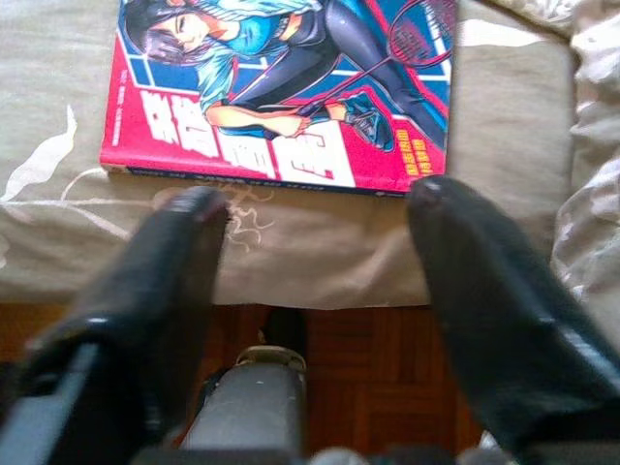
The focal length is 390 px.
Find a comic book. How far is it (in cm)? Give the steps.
Position in the image: (308, 94)
Endpoints: (111, 76), (447, 99)
Span in the image = sqrt((447 - 111)**2 + (99 - 76)**2) = 337 px
Real span ~ 21.0 cm
Distance from the camera = focal length * real span / span in the image = 390 * 21.0 / 337 = 24.3 cm
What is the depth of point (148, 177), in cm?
24.7
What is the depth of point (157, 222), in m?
0.074
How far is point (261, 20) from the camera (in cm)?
24.3
